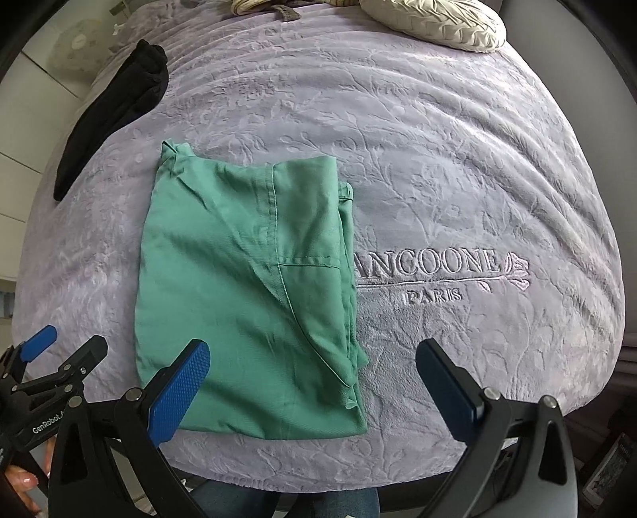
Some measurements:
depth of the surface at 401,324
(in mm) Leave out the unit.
233

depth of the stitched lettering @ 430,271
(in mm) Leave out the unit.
244

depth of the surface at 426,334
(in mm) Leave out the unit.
224

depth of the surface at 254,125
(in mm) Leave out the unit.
312

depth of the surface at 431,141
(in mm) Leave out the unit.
260

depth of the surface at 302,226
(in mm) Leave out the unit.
240

